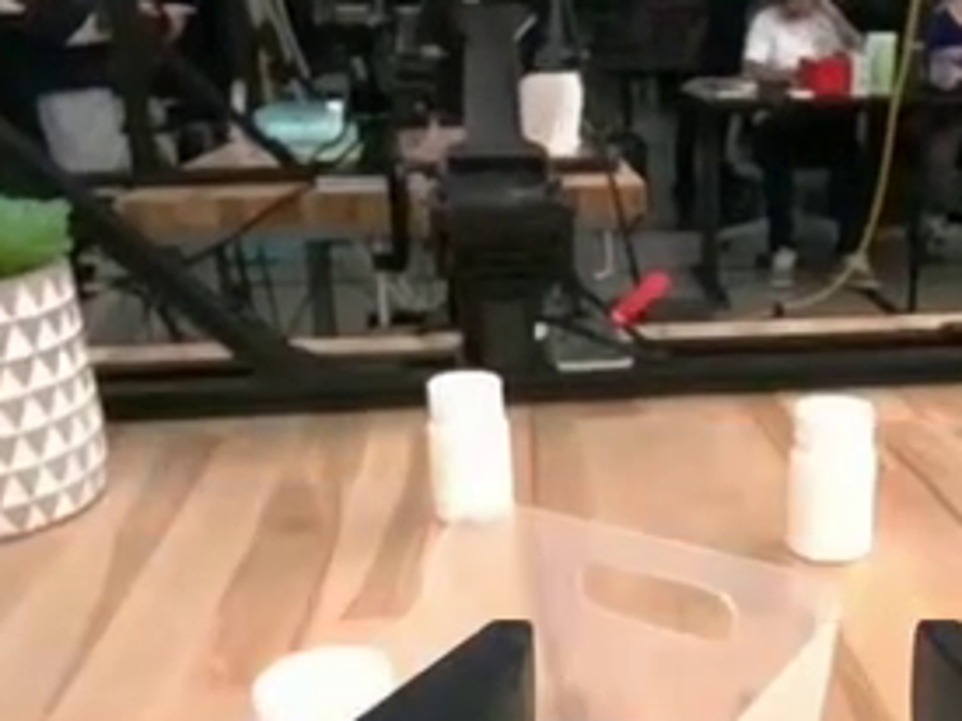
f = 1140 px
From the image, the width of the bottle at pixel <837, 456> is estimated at 40 mm.
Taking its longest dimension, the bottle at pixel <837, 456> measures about 77 mm.
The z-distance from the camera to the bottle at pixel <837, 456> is 512 mm.
